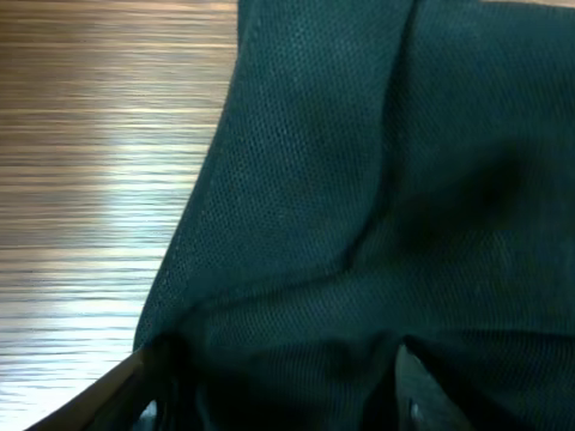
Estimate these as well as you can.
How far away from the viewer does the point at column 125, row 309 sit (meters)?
0.101
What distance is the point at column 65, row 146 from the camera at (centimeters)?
9.7
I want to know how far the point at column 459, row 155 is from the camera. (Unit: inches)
3.7
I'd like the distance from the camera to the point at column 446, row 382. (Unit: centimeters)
6.9
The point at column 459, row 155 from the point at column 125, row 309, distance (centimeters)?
9.3
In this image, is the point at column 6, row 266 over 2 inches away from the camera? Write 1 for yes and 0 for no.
1
